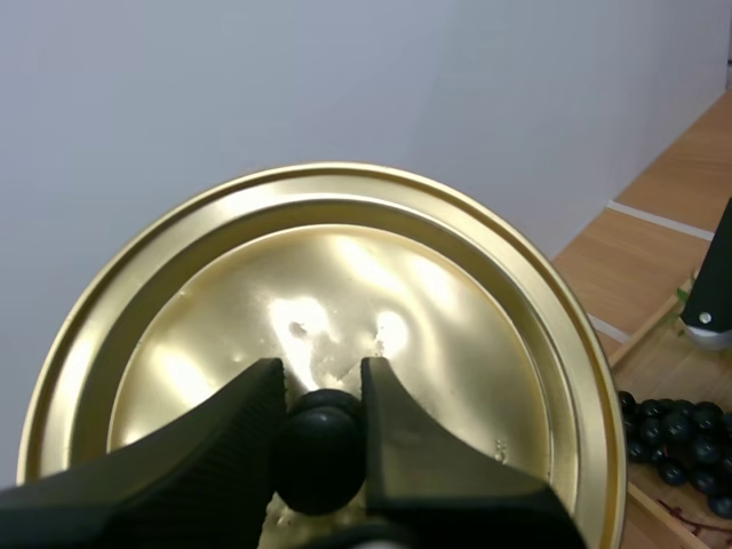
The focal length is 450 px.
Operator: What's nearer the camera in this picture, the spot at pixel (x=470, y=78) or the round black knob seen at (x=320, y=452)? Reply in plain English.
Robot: The round black knob seen at (x=320, y=452), by the look of it.
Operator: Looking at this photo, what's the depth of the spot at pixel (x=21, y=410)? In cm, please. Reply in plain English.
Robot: Around 31.1 cm.
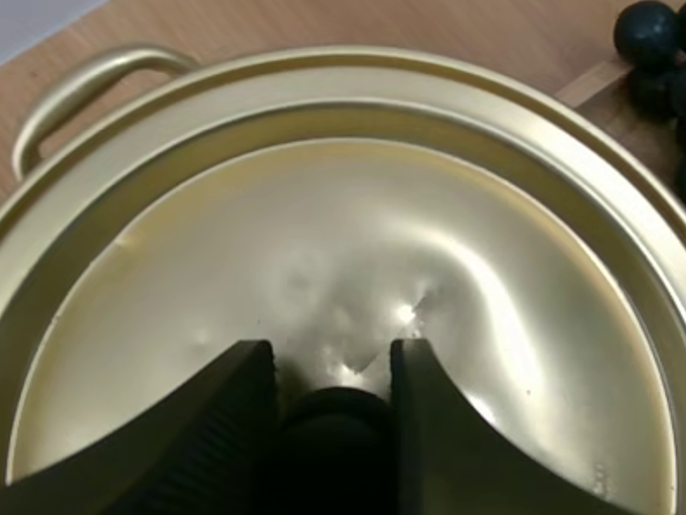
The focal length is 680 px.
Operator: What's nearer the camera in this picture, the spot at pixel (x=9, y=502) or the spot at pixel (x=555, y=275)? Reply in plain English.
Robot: The spot at pixel (x=9, y=502), by the look of it.
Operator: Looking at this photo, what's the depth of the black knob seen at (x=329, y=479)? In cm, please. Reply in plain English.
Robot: Around 11.4 cm.
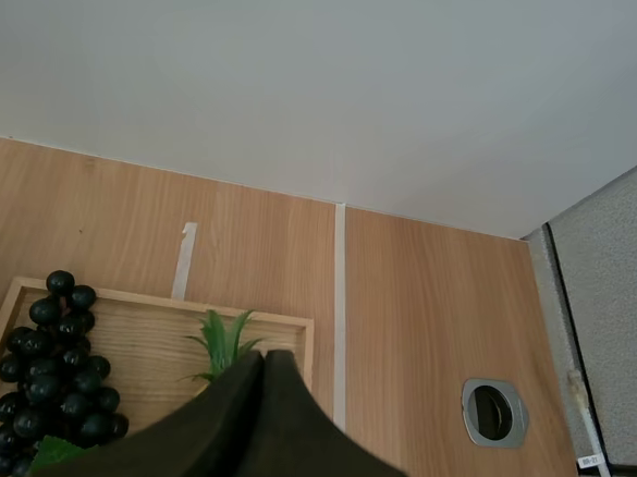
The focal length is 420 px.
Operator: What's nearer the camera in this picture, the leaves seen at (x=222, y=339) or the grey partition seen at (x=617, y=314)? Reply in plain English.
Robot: The leaves, by the look of it.
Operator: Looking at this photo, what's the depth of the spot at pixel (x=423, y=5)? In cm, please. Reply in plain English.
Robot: Around 28.9 cm.
